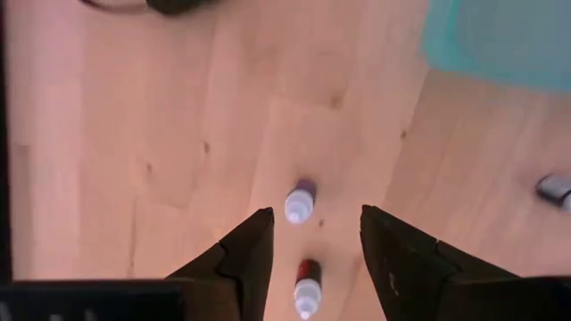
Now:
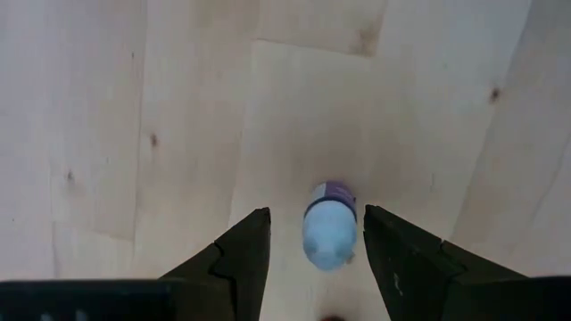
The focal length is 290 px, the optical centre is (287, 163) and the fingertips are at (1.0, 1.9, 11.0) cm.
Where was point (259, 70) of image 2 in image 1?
[273, 113]
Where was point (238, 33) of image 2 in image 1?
[263, 89]
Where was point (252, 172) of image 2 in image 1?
[265, 172]
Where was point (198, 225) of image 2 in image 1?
[230, 203]
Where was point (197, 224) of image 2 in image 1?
[229, 202]
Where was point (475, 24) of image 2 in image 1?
[393, 96]
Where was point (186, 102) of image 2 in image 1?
[228, 127]
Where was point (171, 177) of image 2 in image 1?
[215, 172]
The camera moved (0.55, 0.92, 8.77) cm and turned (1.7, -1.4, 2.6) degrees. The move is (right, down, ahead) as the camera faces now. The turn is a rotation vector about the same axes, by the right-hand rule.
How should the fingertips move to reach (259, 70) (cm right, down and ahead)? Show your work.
Match in image 1: (273, 113)
Lens distortion: small
Corrected for the turn = (273, 113) rotated by (-1.7, 1.4, -2.6) degrees = (278, 122)
Shift in y = 122 - 70 = 52 px
Pixels from centre = 122 - 163 = -41 px
Depth = (focal length * move down - pixels from centre * move ahead) / shift = (290 * 0.92 - (-41) * 8.77) / 52 = (266.8 - (-359.57)) / 52 = 626.37 / 52 = 12.0 cm
Right of the camera = (x - centre x) * depth / focal length = (259 - 287) * 12.0 / 290 = -1.2 cm
Down from the camera = (y - centre y) * depth / focal length = (70 - 163) * 12.0 / 290 = -3.8 cm
From the fingertips = (right, down, depth) - fingertips = (-1.2, -3.8, 12.0) - (1.0, 1.9, 11.0) = (-2.2, -5.7, 1.0) cm
Between the fingers? no
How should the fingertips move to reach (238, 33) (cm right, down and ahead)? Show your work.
Match in image 1: (263, 89)
Lens distortion: small
Corrected for the turn = (263, 89) rotated by (-1.7, 1.4, -2.6) degrees = (267, 99)
Shift in y = 99 - 33 = 66 px
Pixels from centre = 99 - 163 = -64 px
Depth = (focal length * move down - pixels from centre * move ahead) / shift = (290 * 0.92 - (-64) * 8.77) / 66 = (266.8 - (-561.28)) / 66 = 828.08 / 66 = 12.5 cm
Right of the camera = (x - centre x) * depth / focal length = (238 - 287) * 12.5 / 290 = -2.1 cm
Down from the camera = (y - centre y) * depth / focal length = (33 - 163) * 12.5 / 290 = -5.6 cm
From the fingertips = (right, down, depth) - fingertips = (-2.1, -5.6, 12.5) - (1.0, 1.9, 11.0) = (-3.1, -7.5, 1.5) cm
Between the fingers? no
